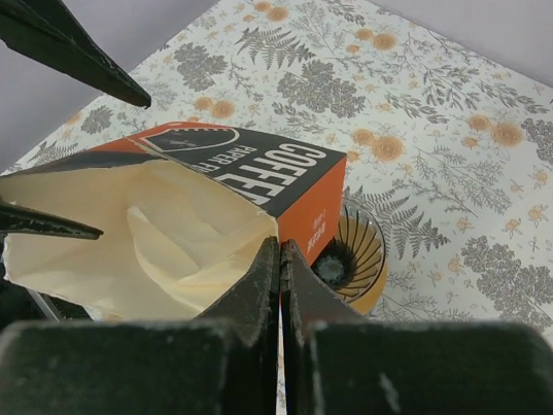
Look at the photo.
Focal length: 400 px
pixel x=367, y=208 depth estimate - 56.0 cm
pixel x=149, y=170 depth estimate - 18.7 cm
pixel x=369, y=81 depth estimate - 65.5 cm
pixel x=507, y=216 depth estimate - 52.2 cm
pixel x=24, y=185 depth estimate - 17.9 cm
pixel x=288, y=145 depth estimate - 23.5 cm
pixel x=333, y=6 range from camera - 74.5 cm
